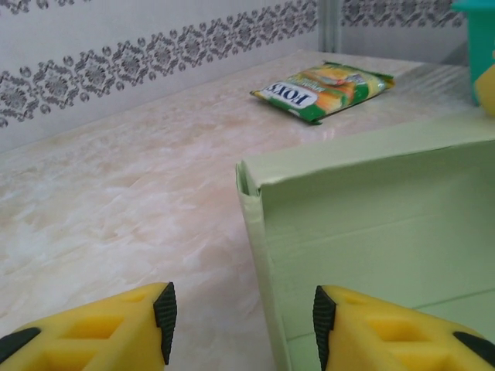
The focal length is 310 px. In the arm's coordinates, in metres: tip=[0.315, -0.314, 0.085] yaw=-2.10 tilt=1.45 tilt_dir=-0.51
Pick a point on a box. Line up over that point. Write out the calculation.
Box: at (480, 46)
Going straight down, the gripper lands: below the image
Gap right in the image: about 0.240 m
Gap up in the image: about 0.277 m
Image right, in the arm's axes = (cos(yaw), sin(yaw)) = (cos(-2.10), sin(-2.10)) = (-0.505, -0.863)
Image up, in the arm's axes = (-sin(yaw), cos(yaw)) = (0.863, -0.505)
Move = gap right * image right + gap up * image up = 0.240 * (-0.505, -0.863) + 0.277 * (0.863, -0.505) = (0.118, -0.347) m
Goal = tip + move = (0.315, -0.314) + (0.118, -0.347) = (0.433, -0.661) m
Length of the move = sqrt(0.118^2 + (-0.347)^2) = 0.367 m
Lined up before moving (within 0.02 m)? 0.367 >= 0.02, so no
